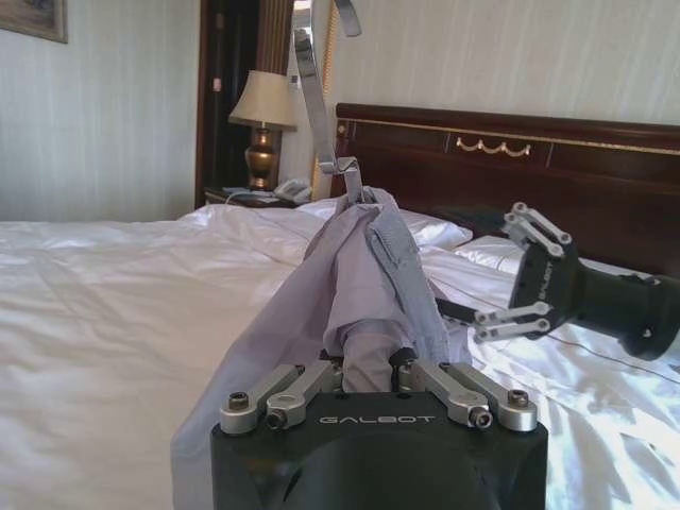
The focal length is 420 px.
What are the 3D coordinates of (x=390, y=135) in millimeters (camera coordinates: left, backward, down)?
(-263, -2273, -680)

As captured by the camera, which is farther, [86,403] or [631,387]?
[631,387]

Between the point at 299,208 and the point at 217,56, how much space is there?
214.1 centimetres

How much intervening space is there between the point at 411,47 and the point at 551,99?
2.610 feet

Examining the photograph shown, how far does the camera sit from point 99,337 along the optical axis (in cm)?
76.5

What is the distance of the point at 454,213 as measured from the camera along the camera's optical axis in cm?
207.3

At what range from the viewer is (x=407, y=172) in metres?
2.236

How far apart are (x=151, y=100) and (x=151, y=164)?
514 mm

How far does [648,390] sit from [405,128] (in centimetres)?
173.8

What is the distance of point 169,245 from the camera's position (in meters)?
1.383

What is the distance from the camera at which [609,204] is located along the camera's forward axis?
1629 millimetres

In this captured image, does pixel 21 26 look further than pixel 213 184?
No

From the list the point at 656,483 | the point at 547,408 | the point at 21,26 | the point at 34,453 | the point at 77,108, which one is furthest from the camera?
the point at 77,108

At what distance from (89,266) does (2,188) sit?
2.453 m

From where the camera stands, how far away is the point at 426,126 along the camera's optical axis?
83.22 inches

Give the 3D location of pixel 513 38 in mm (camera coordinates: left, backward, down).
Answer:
(-757, -1831, -979)

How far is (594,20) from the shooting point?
1623 millimetres

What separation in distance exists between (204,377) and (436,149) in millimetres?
1736

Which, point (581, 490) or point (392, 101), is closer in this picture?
point (581, 490)

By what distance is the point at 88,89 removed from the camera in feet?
10.015

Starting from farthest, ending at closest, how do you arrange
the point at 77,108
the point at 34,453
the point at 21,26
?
the point at 77,108 → the point at 21,26 → the point at 34,453

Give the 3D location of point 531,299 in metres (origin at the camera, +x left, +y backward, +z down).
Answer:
(-0.156, -0.344, 0.032)

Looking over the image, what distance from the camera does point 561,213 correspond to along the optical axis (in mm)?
1753
